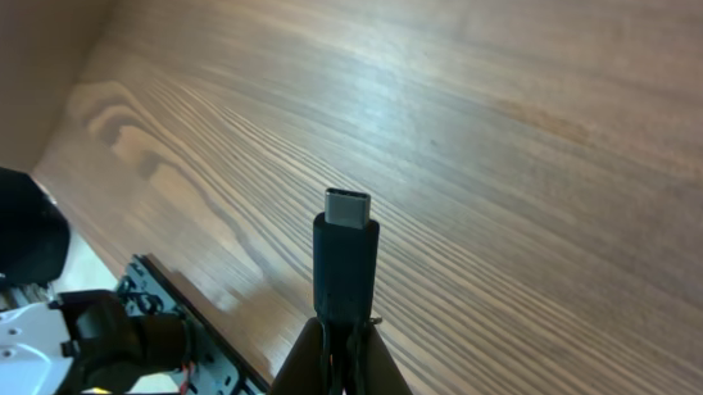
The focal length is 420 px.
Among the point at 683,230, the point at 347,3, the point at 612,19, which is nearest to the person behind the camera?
the point at 683,230

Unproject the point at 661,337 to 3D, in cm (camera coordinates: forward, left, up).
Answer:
(29.8, -21.7, -9.8)

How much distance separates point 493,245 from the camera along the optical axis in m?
0.362

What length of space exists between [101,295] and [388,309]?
0.879 ft

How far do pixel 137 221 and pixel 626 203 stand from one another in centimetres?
58.4

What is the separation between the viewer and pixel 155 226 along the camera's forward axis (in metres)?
0.570

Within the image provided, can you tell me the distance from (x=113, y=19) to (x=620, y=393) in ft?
2.950

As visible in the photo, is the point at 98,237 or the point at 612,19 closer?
the point at 612,19

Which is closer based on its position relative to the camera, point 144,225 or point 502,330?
point 502,330

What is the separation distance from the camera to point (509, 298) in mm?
348

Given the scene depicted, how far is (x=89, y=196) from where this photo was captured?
66.2 cm

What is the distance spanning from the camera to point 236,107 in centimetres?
54.2

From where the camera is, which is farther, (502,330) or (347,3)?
(347,3)

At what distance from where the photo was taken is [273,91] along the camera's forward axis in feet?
1.693

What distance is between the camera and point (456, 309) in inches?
14.40

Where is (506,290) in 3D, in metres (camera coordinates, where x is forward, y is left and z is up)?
(0.350, -0.128, -0.077)

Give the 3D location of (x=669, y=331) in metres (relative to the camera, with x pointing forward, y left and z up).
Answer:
(0.297, -0.222, -0.094)

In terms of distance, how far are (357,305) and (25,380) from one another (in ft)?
1.137

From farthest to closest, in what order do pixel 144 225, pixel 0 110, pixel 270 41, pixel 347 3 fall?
pixel 0 110 → pixel 144 225 → pixel 270 41 → pixel 347 3

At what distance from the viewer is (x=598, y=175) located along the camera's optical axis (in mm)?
335

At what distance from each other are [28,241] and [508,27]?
2.413m

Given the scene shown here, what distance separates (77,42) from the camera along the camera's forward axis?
2.443ft

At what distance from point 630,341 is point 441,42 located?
0.306 metres
